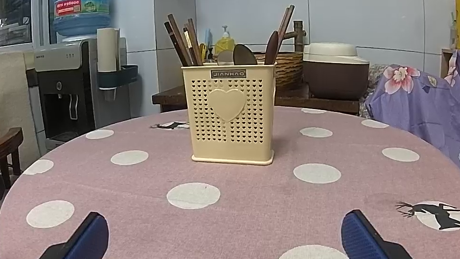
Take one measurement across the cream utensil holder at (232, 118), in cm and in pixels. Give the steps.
Real size ≈ 13.2 cm
Edges: (188, 115), (273, 115)
Size in pixels = 273 − 188 = 85 px
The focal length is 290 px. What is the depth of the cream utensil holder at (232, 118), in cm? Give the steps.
Depth = focal length × real size ÷ size in pixels = 290 × 13.2 ÷ 85 = 45.0 cm
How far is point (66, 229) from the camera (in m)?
0.289
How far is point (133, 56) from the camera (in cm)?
121.0
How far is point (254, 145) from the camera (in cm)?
45.0
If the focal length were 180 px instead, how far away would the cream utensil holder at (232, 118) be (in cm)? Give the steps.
Depth = focal length × real size ÷ size in pixels = 180 × 13.2 ÷ 85 = 28.0 cm
